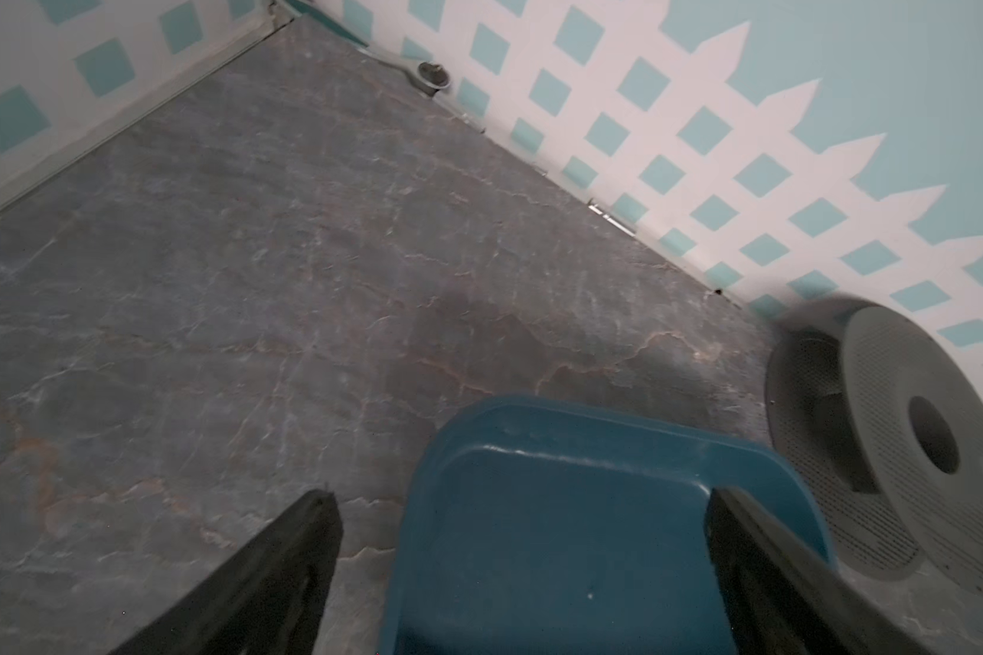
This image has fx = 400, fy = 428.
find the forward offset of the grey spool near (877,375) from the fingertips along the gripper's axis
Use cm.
18.4 cm
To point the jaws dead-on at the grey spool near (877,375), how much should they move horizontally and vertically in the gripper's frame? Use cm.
28.2 cm right, 10.7 cm down
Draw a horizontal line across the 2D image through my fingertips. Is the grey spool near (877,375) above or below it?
above
